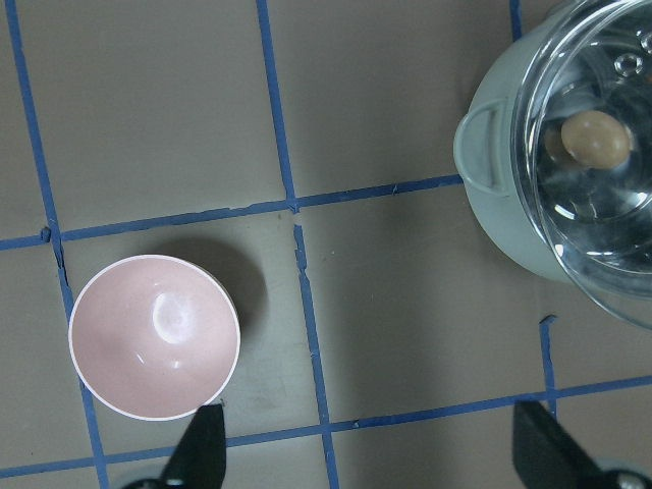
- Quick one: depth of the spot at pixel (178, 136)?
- 18.3 inches
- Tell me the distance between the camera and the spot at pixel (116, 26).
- 17.8 inches
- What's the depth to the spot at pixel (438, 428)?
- 19.7 inches
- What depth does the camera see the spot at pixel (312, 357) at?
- 19.3 inches
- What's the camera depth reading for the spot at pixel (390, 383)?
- 19.4 inches
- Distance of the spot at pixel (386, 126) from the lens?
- 18.4 inches
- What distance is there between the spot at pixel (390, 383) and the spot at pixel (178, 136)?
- 13.0 inches
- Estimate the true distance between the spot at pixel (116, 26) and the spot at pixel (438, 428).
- 20.4 inches
